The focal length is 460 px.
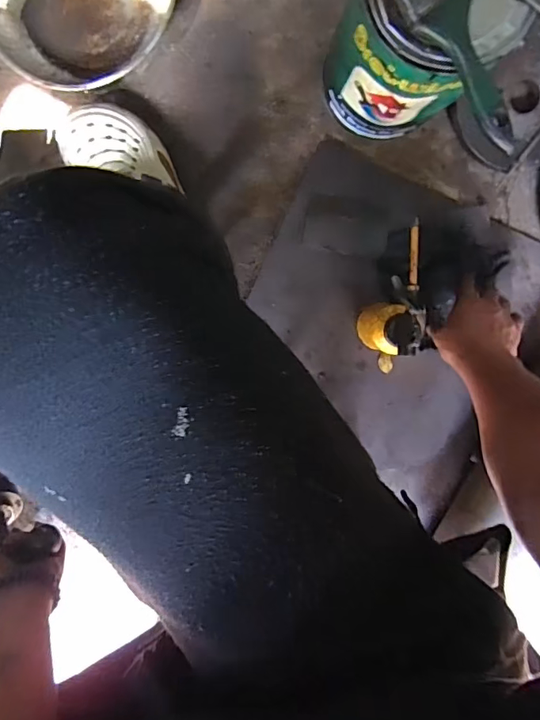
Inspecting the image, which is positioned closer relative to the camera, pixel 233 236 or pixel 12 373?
pixel 12 373

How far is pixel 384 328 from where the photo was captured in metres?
0.59

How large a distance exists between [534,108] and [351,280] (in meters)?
0.32

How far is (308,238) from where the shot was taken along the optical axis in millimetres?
637

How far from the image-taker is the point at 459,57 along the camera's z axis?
0.42 meters

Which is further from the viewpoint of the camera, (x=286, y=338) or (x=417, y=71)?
(x=286, y=338)

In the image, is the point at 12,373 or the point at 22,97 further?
the point at 22,97

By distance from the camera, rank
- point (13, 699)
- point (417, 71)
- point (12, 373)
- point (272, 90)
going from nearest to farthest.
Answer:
point (12, 373) → point (13, 699) → point (417, 71) → point (272, 90)

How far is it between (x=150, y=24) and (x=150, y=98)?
9.2 centimetres

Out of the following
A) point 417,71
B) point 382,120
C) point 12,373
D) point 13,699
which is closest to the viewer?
point 12,373

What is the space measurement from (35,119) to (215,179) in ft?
0.89

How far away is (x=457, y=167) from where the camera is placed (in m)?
0.66

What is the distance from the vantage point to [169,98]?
23.94 inches

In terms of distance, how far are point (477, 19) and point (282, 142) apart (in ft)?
0.86

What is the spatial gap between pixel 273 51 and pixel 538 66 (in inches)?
13.58

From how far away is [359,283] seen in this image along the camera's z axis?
25.74 inches

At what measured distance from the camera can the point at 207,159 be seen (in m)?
0.62

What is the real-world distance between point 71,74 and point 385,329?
0.55m

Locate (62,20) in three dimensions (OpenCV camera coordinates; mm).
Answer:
(-286, -467, 593)

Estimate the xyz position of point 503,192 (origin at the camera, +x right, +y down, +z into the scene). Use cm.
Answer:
(31.7, -23.3, 66.7)

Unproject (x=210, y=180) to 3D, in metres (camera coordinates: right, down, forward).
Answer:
(-0.084, -0.248, 0.627)

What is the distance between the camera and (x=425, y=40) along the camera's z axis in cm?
42.6

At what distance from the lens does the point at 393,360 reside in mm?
677
